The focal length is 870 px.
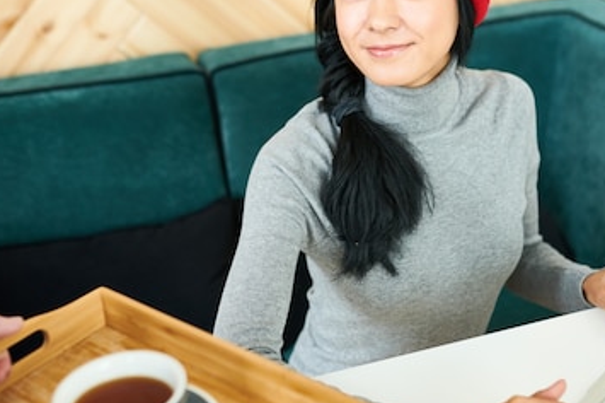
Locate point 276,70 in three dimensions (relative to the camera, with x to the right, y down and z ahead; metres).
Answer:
(-0.06, -0.29, 1.92)

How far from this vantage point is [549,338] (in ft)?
3.75

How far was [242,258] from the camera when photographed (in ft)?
3.77

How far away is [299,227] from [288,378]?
47 centimetres

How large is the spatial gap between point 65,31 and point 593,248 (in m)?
1.32

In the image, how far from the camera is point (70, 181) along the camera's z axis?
1834 mm

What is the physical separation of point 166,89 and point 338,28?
68 cm

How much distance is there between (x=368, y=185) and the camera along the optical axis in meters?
1.23

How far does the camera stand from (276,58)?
6.33 ft

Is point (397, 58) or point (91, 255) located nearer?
point (397, 58)

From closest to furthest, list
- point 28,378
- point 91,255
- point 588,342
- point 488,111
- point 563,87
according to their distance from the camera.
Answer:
1. point 28,378
2. point 588,342
3. point 488,111
4. point 91,255
5. point 563,87

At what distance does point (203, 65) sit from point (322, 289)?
80cm

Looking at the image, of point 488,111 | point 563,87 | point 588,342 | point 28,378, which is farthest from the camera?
point 563,87

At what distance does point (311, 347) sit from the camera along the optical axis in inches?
57.2

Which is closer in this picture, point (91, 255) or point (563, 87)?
point (91, 255)

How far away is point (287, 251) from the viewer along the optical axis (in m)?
1.18

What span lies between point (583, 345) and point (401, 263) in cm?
31

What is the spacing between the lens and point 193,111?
1886 millimetres

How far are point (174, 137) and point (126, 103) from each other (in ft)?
0.40

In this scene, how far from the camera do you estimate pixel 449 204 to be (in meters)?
1.34

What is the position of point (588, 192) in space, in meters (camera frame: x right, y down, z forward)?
(0.69, -0.02, 2.06)

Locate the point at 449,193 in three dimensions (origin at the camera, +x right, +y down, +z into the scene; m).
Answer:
(0.23, -0.01, 1.34)

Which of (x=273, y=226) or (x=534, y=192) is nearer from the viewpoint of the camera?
(x=273, y=226)
